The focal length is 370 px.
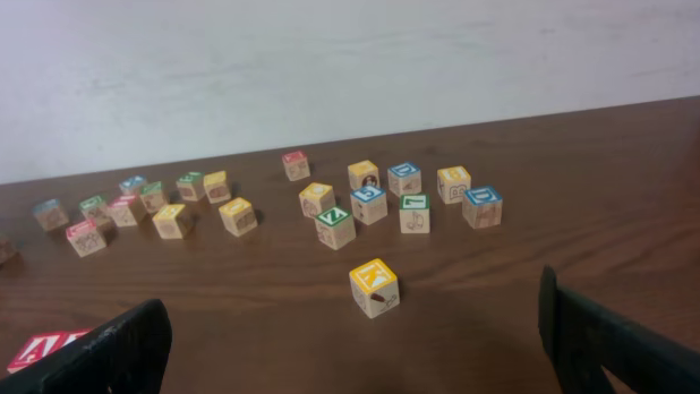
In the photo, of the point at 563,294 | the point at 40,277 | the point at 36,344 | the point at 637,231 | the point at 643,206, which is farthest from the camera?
the point at 40,277

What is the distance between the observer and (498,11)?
1.729ft

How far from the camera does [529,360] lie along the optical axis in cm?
25.9

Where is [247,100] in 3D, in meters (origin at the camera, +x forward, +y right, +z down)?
(0.595, -0.167, -0.158)

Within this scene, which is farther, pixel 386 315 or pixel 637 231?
pixel 637 231

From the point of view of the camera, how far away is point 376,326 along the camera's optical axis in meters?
0.301

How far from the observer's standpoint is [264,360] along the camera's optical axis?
0.288 metres

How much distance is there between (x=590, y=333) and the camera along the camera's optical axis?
0.076 metres

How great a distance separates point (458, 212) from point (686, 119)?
401 millimetres

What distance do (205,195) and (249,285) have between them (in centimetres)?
21.6

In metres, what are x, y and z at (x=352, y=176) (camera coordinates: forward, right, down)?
(0.469, 0.004, -0.027)

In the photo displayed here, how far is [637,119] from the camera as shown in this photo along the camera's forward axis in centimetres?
54.8

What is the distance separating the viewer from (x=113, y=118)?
0.611 meters

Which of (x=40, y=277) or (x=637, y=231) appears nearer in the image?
(x=637, y=231)

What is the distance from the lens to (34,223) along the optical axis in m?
0.527

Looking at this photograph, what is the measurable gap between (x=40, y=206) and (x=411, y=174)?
1.666 feet

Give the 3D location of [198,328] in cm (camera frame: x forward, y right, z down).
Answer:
(32.3, -13.4, 11.7)

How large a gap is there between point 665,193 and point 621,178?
0.044 m

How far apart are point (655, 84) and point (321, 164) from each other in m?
0.547

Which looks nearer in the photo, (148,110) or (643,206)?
(643,206)

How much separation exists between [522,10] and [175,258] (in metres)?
0.572

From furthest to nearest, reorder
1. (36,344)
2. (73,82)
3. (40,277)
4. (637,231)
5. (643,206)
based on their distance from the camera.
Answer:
1. (73,82)
2. (40,277)
3. (643,206)
4. (637,231)
5. (36,344)

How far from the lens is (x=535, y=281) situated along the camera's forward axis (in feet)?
1.041
